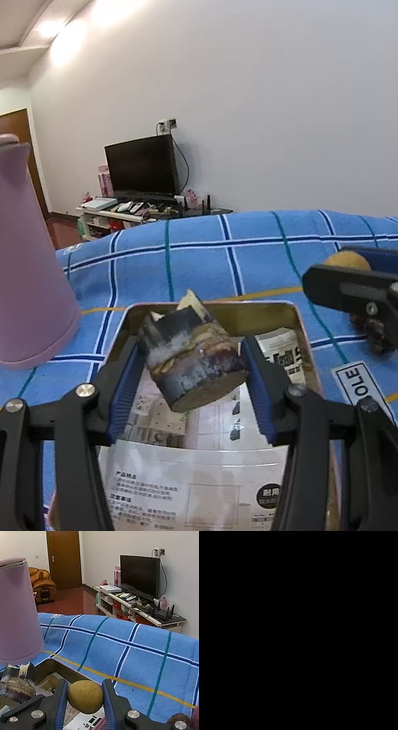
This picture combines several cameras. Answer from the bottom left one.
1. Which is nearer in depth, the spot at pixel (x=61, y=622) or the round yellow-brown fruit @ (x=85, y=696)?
the round yellow-brown fruit @ (x=85, y=696)
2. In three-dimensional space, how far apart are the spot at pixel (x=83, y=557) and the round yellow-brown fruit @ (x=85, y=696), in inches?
173.2 inches
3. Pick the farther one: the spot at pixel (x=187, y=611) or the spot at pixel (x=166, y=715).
the spot at pixel (x=187, y=611)
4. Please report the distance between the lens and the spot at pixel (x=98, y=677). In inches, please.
11.3 inches
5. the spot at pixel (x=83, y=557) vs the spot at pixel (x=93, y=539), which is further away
the spot at pixel (x=83, y=557)
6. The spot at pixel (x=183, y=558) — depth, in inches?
49.6 inches
